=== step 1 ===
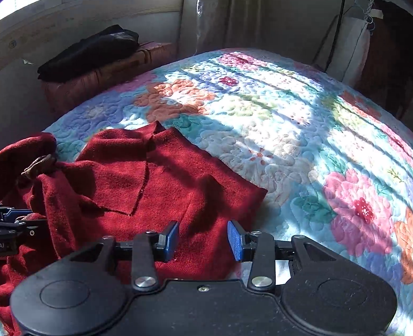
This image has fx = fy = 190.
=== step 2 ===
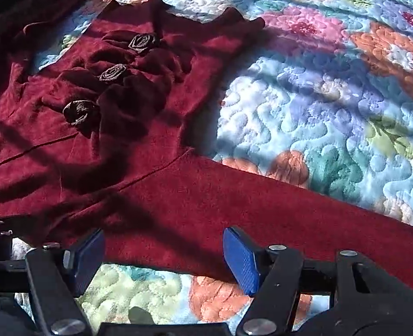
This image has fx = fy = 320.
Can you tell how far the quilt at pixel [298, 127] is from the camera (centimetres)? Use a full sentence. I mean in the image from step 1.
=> Seen from the camera, the quilt at pixel [298, 127] lies at a depth of 35.0 centimetres.
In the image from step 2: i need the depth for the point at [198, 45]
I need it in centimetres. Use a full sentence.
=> The camera sees the point at [198, 45] at a depth of 45.8 centimetres.
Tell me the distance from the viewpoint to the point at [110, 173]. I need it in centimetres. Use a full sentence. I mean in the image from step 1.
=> In camera coordinates, the point at [110, 173] has a depth of 22.5 centimetres.
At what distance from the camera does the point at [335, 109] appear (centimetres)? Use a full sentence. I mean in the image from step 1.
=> Along the camera's viewing axis, the point at [335, 109] is 43.2 centimetres out.
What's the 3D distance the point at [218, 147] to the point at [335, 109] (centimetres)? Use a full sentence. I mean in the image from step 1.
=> The distance of the point at [218, 147] from the point at [335, 109] is about 37.7 centimetres.
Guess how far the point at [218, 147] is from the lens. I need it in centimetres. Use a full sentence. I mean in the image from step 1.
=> In camera coordinates, the point at [218, 147] has a depth of 29.8 centimetres.
